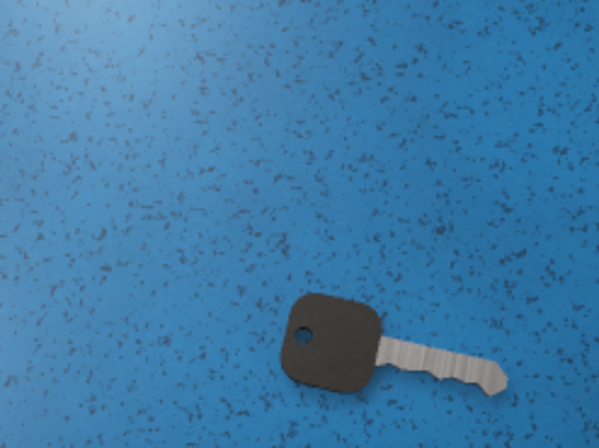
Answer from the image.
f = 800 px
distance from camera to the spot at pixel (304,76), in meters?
0.20 m
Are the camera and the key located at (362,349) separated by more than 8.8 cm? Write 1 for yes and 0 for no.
1
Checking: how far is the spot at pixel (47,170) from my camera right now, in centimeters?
19 cm
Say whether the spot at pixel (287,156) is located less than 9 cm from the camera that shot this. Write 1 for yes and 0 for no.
0
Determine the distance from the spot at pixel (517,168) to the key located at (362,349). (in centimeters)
6 cm
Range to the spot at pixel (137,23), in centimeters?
20 cm
